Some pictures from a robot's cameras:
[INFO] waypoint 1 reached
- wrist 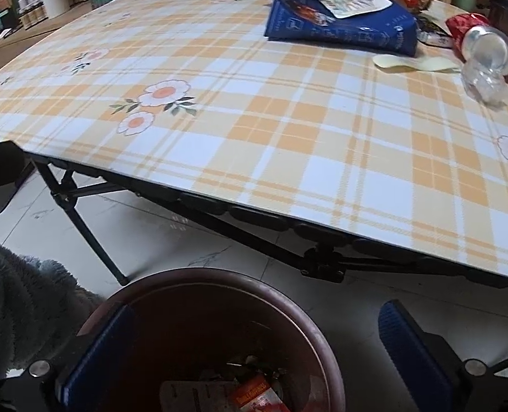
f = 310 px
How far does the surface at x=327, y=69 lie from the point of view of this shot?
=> 22 centimeters
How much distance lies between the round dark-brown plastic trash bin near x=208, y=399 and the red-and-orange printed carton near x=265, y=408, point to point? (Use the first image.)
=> 8 centimeters
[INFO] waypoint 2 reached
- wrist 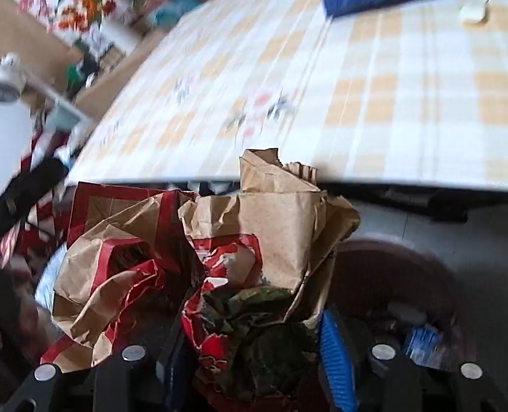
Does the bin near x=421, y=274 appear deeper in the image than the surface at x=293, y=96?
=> yep
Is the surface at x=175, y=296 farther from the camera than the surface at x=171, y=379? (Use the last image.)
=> yep
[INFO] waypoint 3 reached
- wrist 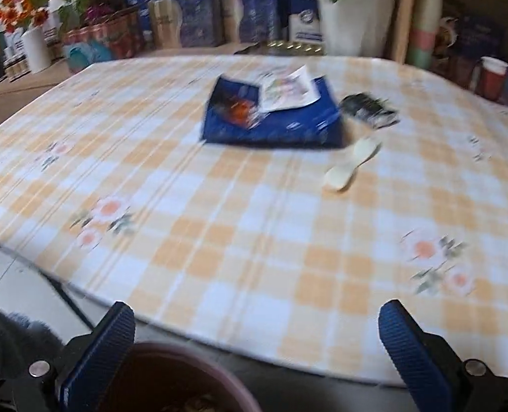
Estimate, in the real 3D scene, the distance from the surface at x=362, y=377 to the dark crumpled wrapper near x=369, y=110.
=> 31 centimeters
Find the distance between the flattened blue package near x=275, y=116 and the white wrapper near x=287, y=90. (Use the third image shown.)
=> 5 centimeters
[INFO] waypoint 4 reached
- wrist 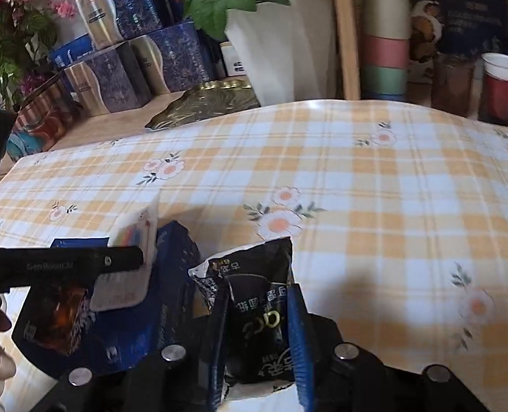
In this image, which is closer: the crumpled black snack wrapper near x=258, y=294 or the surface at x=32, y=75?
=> the crumpled black snack wrapper near x=258, y=294
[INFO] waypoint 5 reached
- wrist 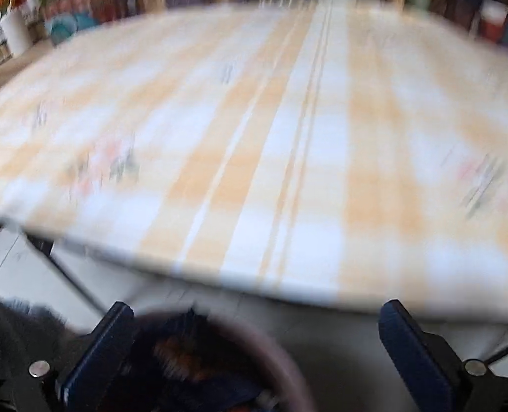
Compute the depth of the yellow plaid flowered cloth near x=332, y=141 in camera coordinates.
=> 21 centimeters
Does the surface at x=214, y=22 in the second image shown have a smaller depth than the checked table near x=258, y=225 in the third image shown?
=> nope
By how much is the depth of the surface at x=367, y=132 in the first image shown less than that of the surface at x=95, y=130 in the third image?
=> 20 centimeters
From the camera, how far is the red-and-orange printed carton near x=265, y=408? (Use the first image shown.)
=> 36 centimeters
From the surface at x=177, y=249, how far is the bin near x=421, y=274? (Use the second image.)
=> 26 centimeters
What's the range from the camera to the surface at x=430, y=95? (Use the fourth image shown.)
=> 45 centimeters
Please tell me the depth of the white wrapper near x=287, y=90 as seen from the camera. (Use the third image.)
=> 36 centimeters
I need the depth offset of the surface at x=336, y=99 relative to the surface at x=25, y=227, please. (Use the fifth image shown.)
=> 7 centimeters
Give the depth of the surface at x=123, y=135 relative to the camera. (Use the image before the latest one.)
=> 57 centimeters
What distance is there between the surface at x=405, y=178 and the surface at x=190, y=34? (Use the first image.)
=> 28 centimeters
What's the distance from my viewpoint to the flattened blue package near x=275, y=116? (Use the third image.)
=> 34 centimeters
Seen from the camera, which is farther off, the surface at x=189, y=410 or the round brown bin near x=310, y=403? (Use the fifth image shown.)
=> the surface at x=189, y=410
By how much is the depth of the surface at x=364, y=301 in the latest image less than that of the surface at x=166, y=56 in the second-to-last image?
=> 48 centimeters
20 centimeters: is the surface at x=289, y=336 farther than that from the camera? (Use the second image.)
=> nope
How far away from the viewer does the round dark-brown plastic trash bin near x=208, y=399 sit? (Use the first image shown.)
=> 36 centimeters
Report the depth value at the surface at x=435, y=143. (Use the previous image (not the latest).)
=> 31 centimeters
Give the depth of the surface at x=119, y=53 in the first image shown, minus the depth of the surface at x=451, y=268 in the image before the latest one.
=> 9 centimeters
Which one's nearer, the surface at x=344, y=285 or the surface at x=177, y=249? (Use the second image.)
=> the surface at x=177, y=249
